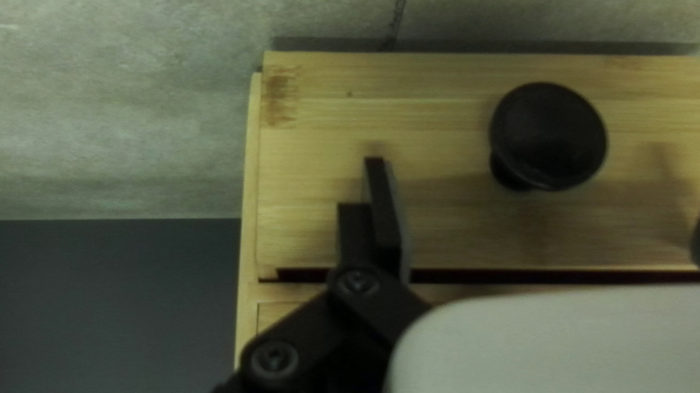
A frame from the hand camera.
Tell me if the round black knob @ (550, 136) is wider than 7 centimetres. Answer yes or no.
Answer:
No
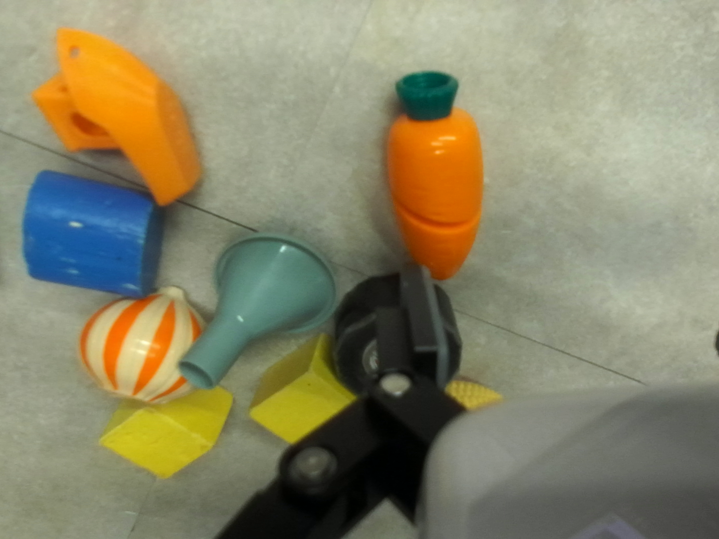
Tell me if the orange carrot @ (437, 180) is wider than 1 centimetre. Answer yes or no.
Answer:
Yes
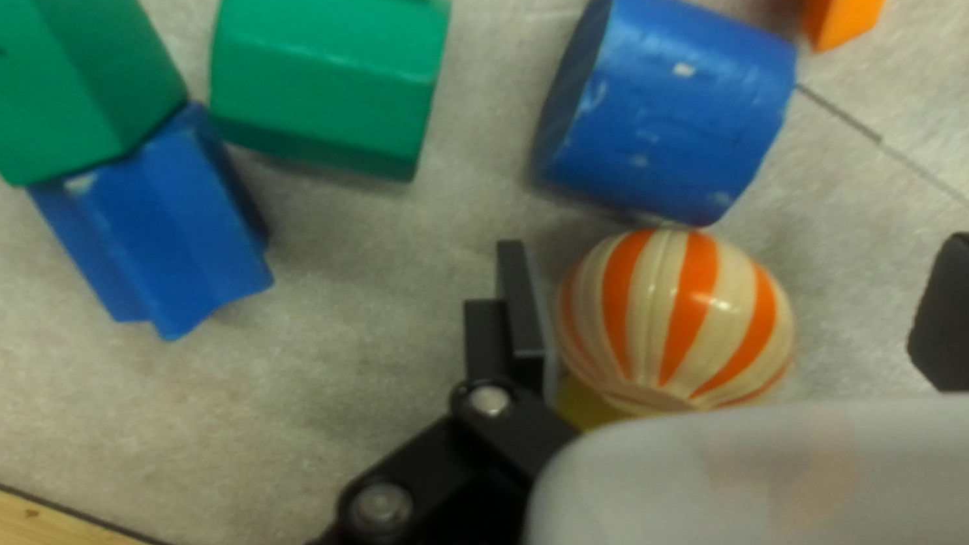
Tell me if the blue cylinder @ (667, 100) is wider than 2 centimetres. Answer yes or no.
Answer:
Yes
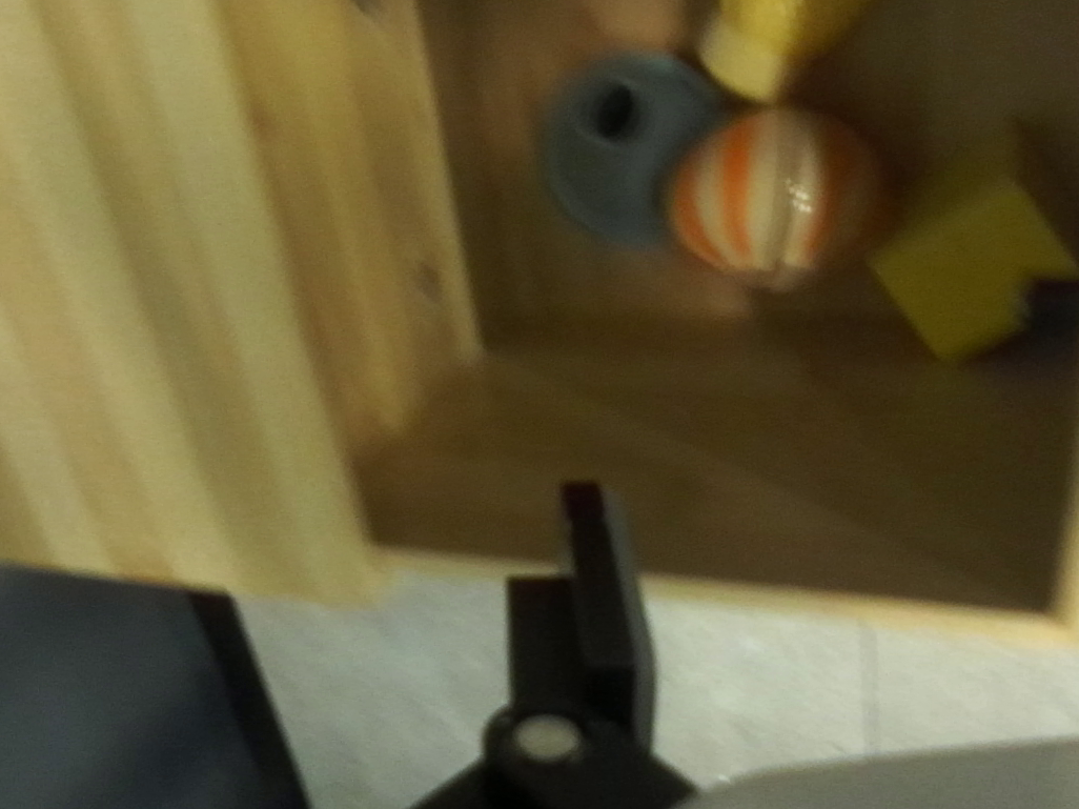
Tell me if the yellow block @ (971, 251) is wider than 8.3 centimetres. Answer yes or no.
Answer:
No
